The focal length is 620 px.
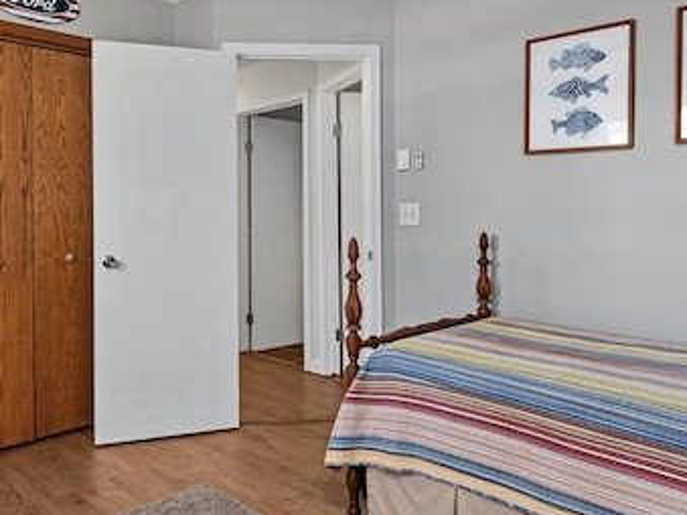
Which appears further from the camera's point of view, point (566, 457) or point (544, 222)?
point (544, 222)

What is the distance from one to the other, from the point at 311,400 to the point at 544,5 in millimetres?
2534

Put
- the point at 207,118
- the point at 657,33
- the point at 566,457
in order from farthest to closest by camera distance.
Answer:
the point at 207,118 → the point at 657,33 → the point at 566,457

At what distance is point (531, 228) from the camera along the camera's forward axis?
3118mm

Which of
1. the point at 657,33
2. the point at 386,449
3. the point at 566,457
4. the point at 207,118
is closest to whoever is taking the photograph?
the point at 566,457

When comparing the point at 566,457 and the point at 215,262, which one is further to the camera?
the point at 215,262

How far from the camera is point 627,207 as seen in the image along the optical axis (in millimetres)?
2843

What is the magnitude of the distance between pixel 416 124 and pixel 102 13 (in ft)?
6.01

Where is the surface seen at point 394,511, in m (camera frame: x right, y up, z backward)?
(0.15, -0.88, -2.27)

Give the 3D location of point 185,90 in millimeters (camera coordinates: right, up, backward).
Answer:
(-840, 886, -3126)

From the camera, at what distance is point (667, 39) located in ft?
8.83

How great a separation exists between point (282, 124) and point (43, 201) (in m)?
2.65

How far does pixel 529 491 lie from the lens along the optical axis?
1.92 m

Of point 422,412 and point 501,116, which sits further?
point 501,116

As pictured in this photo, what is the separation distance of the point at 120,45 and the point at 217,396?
192 cm

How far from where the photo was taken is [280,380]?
4384 mm

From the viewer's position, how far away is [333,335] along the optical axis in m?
4.55

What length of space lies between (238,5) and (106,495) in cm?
255

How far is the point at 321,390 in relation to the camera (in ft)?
13.8

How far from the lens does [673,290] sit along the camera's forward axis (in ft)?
9.02

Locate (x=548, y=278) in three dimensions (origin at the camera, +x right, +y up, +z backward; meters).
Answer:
(0.90, -0.09, -3.07)

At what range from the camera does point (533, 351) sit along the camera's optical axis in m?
2.31

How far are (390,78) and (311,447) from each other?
6.74ft
